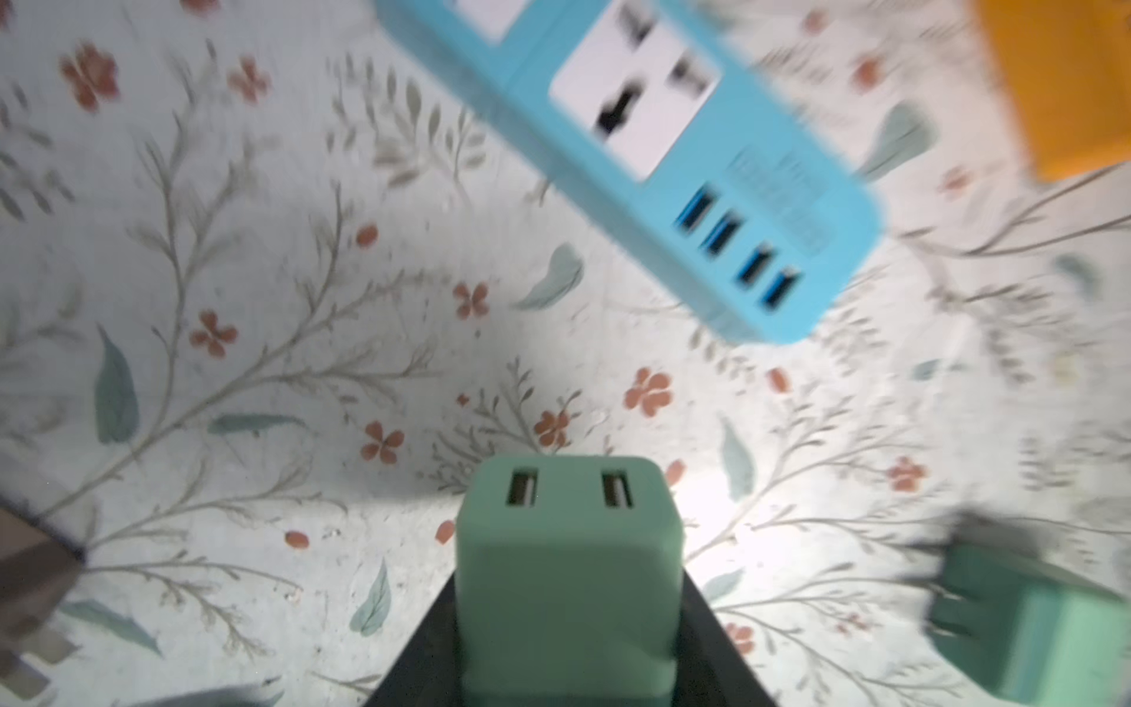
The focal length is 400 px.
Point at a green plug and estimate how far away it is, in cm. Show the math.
Pixel: (567, 526)
Opposite edges: (455, 581), (682, 581)
Span in the image = 682 - 455 = 227 px
True span ≈ 3.9 cm
Distance from the camera = focal length × true span / span in the image = 400 × 3.9 / 227 = 6.9 cm
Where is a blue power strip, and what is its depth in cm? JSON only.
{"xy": [614, 89], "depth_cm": 10.4}
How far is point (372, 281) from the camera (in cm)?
13.1
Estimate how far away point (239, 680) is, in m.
0.137
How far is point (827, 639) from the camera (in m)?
0.153
